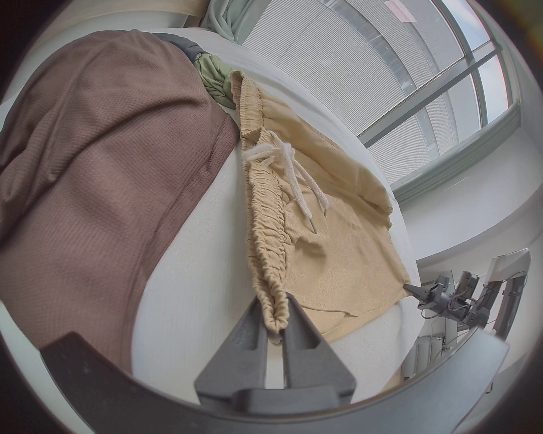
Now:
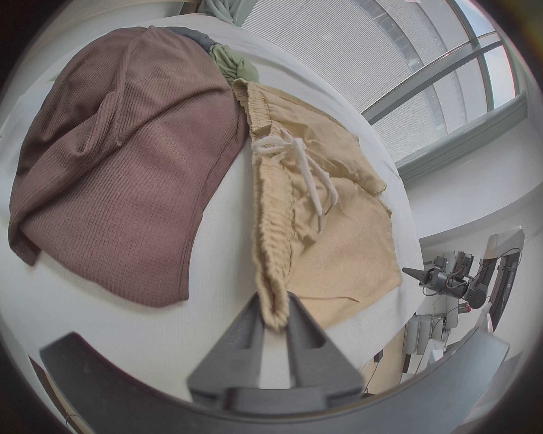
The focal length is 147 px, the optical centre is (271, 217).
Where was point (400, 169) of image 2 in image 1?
[394, 191]
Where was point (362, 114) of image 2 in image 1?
[357, 137]
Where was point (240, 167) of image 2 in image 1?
[211, 207]
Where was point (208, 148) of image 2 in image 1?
[163, 182]
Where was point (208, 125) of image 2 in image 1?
[168, 148]
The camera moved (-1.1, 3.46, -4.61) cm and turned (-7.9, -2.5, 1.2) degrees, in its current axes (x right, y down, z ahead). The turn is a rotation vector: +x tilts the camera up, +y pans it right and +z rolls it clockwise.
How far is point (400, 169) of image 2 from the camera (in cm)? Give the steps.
Same point in image 1: (394, 191)
Lens distortion: too large to triangulate
Depth by eye: about 133.4 cm
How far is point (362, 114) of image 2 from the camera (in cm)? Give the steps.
Same point in image 1: (357, 137)
Lens distortion: too large to triangulate
Depth by eye: about 107.6 cm
